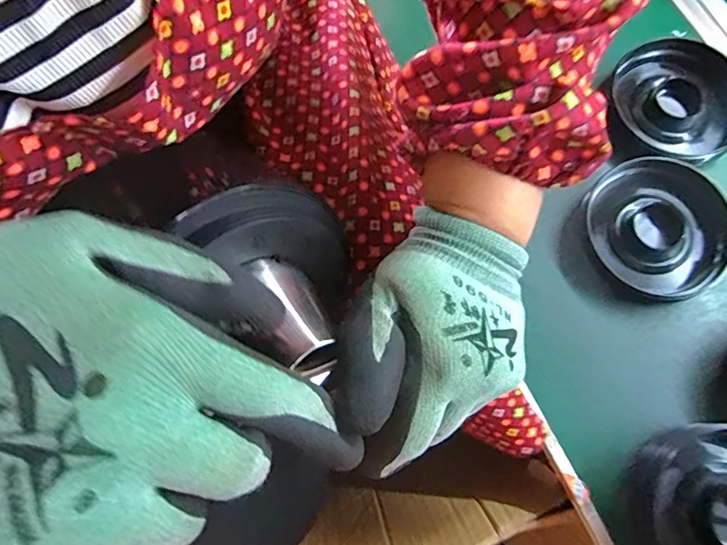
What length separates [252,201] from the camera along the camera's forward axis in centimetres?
23.0

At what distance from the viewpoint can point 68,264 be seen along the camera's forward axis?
0.490 ft

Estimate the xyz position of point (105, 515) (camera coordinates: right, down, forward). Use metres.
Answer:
(-0.066, 0.063, 0.138)

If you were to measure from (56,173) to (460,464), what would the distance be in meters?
0.53

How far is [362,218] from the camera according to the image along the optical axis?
306 millimetres

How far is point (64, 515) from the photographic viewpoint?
0.13 metres

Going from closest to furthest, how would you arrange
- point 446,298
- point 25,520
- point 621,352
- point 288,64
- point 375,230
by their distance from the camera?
point 25,520
point 446,298
point 375,230
point 288,64
point 621,352

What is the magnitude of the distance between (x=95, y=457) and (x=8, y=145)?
5.07 inches

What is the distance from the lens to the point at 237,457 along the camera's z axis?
0.536 ft

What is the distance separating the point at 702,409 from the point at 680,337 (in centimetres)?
6.0

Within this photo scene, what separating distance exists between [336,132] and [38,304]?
0.759 feet

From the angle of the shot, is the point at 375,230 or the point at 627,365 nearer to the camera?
the point at 375,230

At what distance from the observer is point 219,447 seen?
0.520ft

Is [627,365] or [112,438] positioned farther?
[627,365]

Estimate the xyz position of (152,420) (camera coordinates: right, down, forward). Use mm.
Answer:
(-56, 40, 142)

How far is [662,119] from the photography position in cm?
44.3

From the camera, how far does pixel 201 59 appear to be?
0.696 feet

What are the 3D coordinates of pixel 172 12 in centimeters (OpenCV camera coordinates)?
(-6.7, -9.2, 18.8)

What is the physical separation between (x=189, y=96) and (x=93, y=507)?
16.1 centimetres

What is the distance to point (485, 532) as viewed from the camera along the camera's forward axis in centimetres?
40.3

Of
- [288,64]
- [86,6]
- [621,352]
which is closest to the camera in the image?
[86,6]

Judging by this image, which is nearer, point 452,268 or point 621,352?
point 452,268

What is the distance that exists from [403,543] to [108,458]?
14.34 inches
